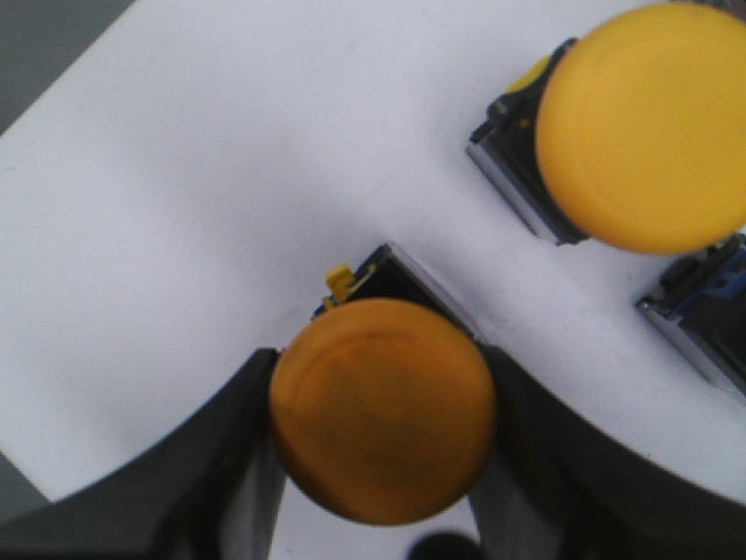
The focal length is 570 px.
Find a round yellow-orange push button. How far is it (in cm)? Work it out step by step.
Position in the image: (382, 408)
Edge pixels: (292, 343), (473, 480)
Span in pixels = sqrt((473 - 292)^2 + (480 - 343)^2) = 227 px
Real span: about 3.8 cm
Distance from the camera = focal length * real span / span in pixels = 570 * 3.8 / 227 = 9.5 cm
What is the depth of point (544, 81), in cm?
12.0
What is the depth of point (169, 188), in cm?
16.6
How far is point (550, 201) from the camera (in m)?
0.13
